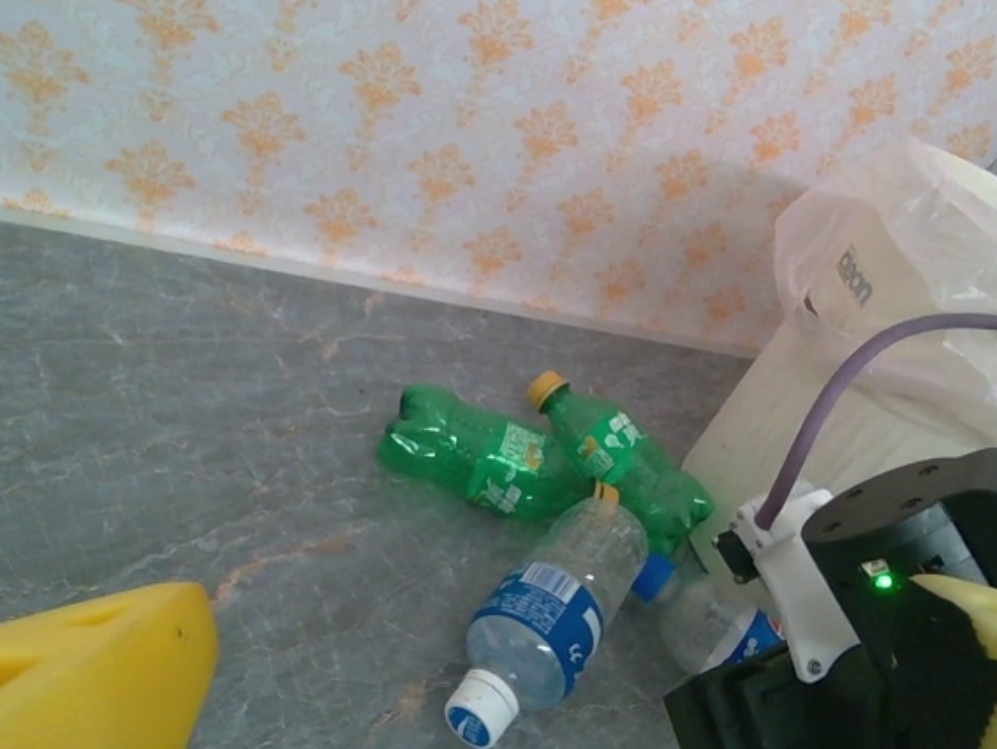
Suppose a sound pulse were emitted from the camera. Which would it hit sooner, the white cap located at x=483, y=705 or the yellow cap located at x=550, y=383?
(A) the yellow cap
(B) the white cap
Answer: B
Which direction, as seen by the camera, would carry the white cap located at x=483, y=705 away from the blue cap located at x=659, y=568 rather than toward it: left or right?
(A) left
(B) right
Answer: A
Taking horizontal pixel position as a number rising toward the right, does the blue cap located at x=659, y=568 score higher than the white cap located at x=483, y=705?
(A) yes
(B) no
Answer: A
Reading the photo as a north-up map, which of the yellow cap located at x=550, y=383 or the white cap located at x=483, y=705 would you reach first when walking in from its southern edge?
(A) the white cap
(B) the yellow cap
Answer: A
